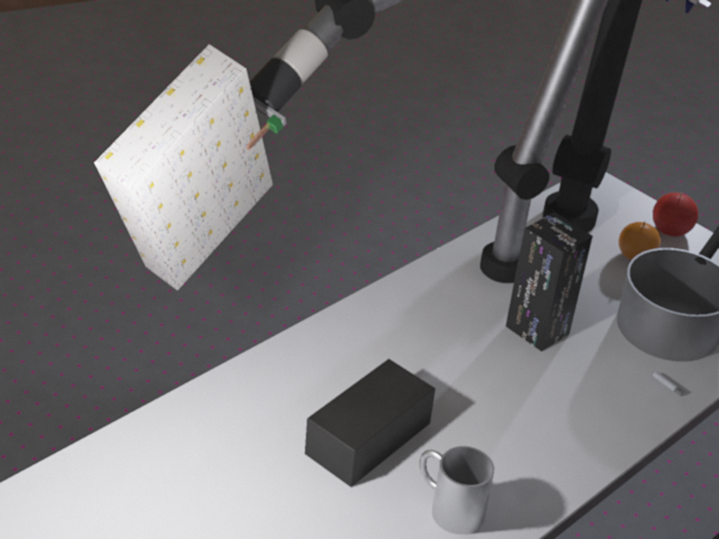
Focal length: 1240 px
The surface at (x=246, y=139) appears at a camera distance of one hundred sixty-three centimetres.
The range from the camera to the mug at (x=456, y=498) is one hundred fifty-eight centimetres.
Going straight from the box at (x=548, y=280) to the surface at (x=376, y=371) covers thirty centimetres.
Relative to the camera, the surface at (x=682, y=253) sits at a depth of two hundred centimetres.
